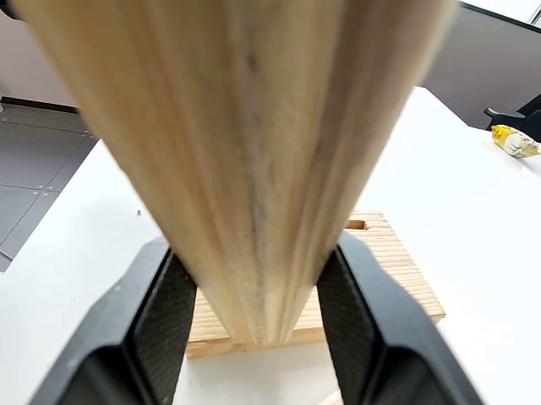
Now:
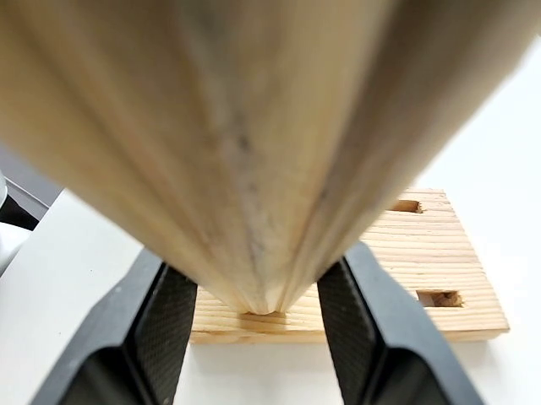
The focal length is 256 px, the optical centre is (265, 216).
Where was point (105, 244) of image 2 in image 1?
[86, 276]
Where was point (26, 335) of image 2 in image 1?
[11, 371]
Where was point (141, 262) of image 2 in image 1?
on the gripper
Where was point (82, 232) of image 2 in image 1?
[60, 267]
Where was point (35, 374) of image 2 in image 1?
out of view
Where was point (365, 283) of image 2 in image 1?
on the gripper
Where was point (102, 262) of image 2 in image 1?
[85, 293]
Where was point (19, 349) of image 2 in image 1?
[6, 385]
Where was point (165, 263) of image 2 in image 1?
on the gripper
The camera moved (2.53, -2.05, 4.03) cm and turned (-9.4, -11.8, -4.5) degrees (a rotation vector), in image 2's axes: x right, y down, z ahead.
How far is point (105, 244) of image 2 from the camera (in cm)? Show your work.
Same point in image 1: (86, 276)
Lens distortion: small
Without the rotation = (86, 276) rotated by (9.4, 11.8, 4.5) degrees = (156, 218)
Shift in x = 156 - 105 = 51 px
Pixels from centre = 156 - 265 = -109 px
Depth = (focal length * move right - pixels from centre * move ahead) / shift = (256 * 2.53 - (-109) * 4.03) / 51 = (647.68 - (-439.27)) / 51 = 1086.95 / 51 = 21.3 cm
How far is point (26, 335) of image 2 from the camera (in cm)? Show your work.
Same point in image 1: (11, 371)
Lens distortion: too large to triangulate
Depth ≈ 17.4 cm
